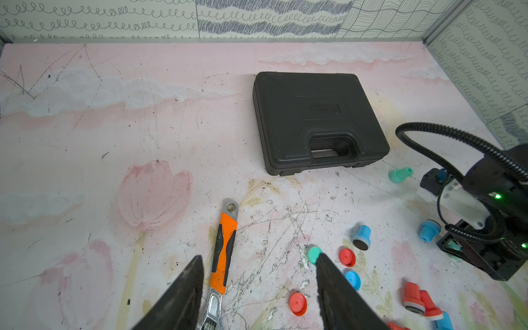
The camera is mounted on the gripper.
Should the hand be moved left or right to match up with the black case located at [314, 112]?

right

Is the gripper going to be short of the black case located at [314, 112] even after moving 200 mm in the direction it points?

yes

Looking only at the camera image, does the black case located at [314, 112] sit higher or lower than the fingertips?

higher

